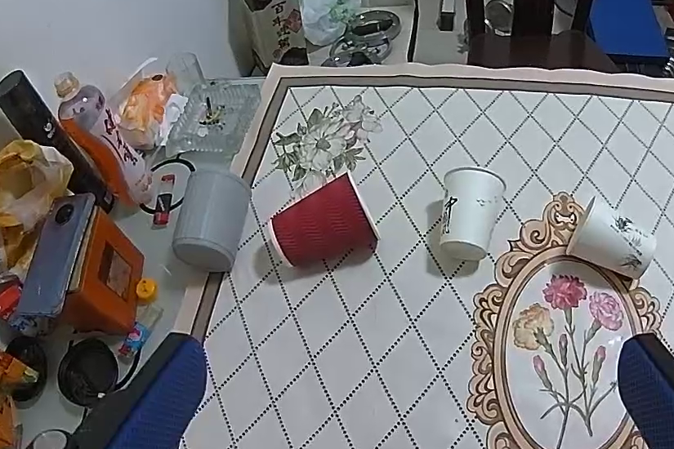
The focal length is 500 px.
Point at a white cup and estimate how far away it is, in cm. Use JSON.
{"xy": [466, 211], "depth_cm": 54.7}
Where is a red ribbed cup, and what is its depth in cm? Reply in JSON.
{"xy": [323, 220], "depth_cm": 54.0}
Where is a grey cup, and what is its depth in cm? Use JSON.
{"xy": [210, 218], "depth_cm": 55.0}
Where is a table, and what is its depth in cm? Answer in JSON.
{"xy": [372, 404], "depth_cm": 48.2}
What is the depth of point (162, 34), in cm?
87.8
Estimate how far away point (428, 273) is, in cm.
57.1
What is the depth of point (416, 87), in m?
0.758
